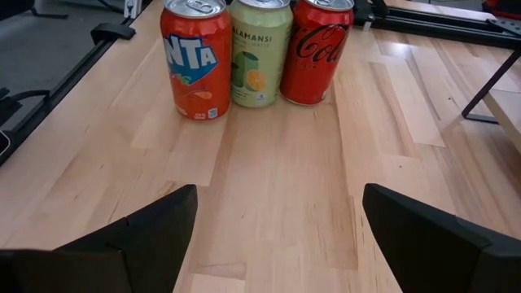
Operator: How far must the end effector travel sideways and vertically to aim directly at the red cola can located at (322, 16), in centimetres? Return JSON. Positive means right and up.
Robot: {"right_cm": 5.3, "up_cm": 8.7}
Operator: How far across, left or right, is the green can located at (261, 16) from the jaws, in centimetres? Return JSON. Positive means right.
Robot: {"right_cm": -0.8}
Operator: By how much should the gripper move forward to bring its tips level with the green can located at (261, 16), in centimetres? Return JSON.
Robot: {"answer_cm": 18.0}
Operator: How far must the end effector move forward until its tips are level with the red cola can located at (322, 16), in centimetres? Return JSON.
Robot: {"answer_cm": 19.4}
Operator: For the gripper to line up with the green can located at (261, 16), what vertical move in the gripper's frame is needed, in centimetres? Return JSON. Count up as positive.
Robot: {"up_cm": 8.5}
